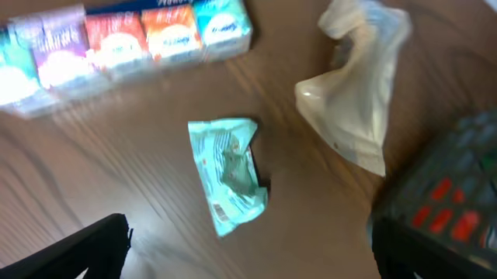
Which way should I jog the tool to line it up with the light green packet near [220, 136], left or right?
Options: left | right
left
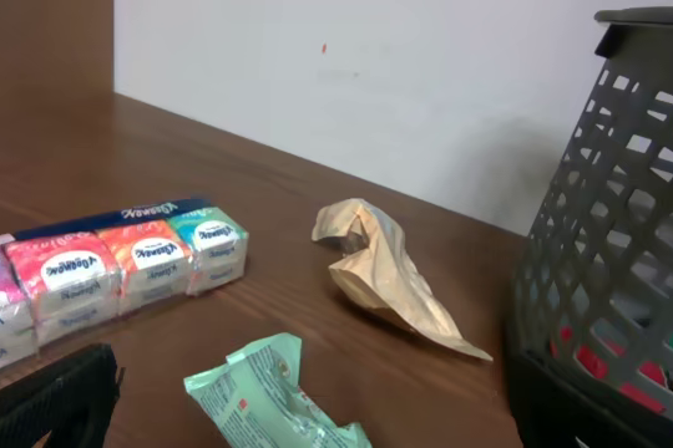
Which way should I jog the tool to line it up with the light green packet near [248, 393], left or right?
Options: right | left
left
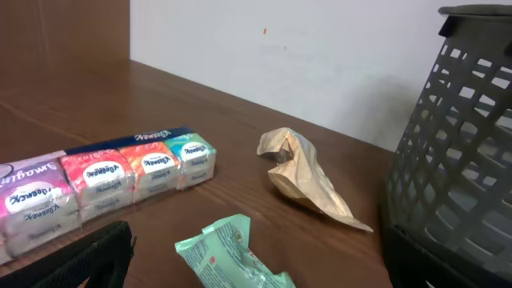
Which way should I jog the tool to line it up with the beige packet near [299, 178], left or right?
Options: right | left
right
